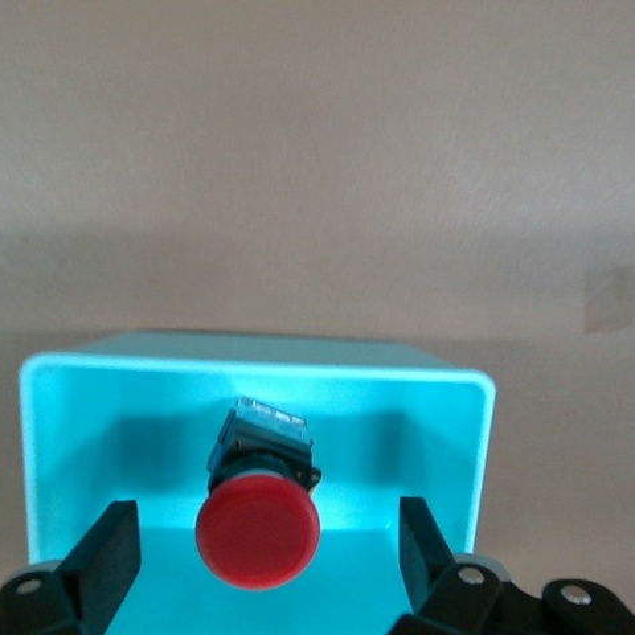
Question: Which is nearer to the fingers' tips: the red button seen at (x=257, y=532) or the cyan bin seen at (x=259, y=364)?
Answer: The red button

